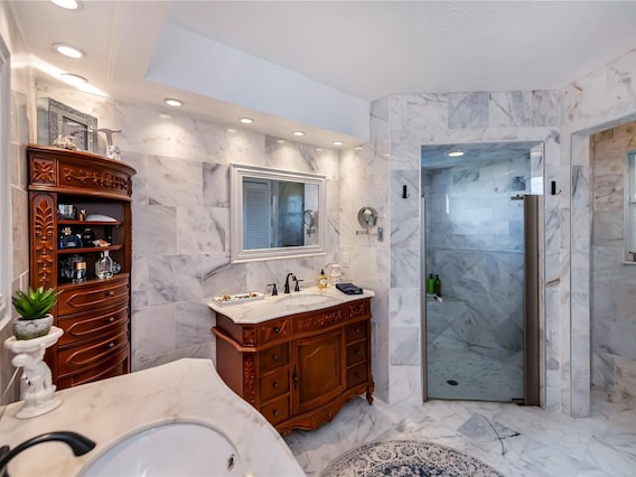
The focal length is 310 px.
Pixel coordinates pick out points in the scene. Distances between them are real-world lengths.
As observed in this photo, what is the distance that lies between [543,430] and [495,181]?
2.08 meters

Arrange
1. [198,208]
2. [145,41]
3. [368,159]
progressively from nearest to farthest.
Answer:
1. [145,41]
2. [198,208]
3. [368,159]

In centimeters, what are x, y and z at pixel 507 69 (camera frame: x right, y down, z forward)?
(136, -120, 212)

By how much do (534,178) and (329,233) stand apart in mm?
1838

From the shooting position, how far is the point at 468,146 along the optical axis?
253cm

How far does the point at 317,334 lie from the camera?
2.26m

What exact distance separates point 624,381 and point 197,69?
410 cm

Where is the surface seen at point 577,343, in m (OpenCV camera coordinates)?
(2.08, 0.84, 2.34)

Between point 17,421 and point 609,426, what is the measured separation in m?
3.45

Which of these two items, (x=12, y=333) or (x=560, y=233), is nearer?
(x=12, y=333)

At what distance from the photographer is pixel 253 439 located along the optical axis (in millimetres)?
850

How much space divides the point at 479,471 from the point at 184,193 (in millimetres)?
2633

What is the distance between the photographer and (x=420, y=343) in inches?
101

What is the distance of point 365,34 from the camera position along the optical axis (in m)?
1.76

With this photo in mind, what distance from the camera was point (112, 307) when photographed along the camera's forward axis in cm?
173

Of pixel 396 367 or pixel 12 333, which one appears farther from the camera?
pixel 396 367

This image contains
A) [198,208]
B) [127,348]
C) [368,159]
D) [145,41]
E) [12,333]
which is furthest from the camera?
[368,159]

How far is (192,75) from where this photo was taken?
1844 millimetres

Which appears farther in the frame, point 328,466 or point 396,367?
point 396,367

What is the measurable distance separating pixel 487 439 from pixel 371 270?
4.89 ft

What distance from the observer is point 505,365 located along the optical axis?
2747 millimetres

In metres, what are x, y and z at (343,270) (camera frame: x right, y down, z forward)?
(0.26, 0.32, 3.03)

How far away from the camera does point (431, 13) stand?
158 cm
